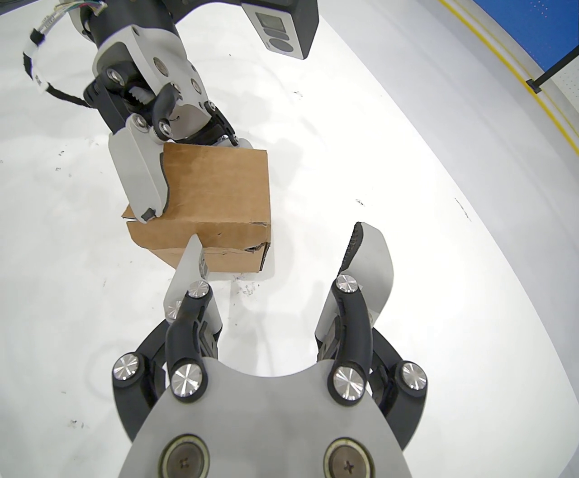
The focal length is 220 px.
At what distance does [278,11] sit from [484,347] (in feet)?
1.234

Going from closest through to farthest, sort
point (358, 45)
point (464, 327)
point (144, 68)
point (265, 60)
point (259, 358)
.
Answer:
point (144, 68), point (259, 358), point (464, 327), point (265, 60), point (358, 45)

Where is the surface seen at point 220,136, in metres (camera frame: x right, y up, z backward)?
(-0.046, 0.086, -0.188)

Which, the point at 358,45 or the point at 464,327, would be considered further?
the point at 358,45

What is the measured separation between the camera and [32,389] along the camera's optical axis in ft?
0.590

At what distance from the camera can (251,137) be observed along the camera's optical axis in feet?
0.885

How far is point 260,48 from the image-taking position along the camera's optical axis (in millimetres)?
314

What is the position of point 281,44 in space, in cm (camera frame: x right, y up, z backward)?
(0.7, 14.1, -15.2)

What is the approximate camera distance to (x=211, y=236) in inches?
5.33

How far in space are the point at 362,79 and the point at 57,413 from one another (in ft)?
1.751

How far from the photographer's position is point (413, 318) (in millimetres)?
232

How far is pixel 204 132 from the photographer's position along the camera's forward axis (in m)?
0.186

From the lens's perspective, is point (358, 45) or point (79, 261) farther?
point (358, 45)

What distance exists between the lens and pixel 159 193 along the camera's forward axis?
11.2 cm

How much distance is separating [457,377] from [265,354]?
0.216m

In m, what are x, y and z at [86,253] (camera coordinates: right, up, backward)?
(-0.184, -0.017, -0.215)

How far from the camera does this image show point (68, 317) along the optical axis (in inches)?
7.84

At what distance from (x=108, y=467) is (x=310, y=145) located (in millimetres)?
379

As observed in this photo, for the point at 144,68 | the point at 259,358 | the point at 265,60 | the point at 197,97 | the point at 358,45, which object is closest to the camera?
the point at 144,68

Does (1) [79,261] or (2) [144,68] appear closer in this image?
(2) [144,68]

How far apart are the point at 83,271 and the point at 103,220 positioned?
53 millimetres

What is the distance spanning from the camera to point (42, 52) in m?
0.278

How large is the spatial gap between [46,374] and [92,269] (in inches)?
3.88
